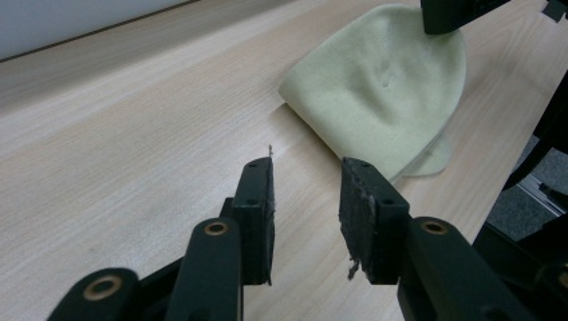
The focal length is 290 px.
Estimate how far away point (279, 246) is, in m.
0.139
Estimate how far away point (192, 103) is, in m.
0.168
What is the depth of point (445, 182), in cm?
18.2
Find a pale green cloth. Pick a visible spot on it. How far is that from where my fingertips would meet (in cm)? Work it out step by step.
Where the fingertips would meet: at (308, 179), depth ≈ 11.4 cm
Pale green cloth: at (373, 87), depth ≈ 15.9 cm
Ahead = object depth − fingertip depth = 15.9 − 11.4 = 4.5 cm
Right of the fingertips ≈ 3.9 cm
Down from the fingertips ≈ -4.8 cm
Distance = √(ahead² + right² + down²) = √(4.5² + 3.9² + (-4.8)²) = 7.6 cm
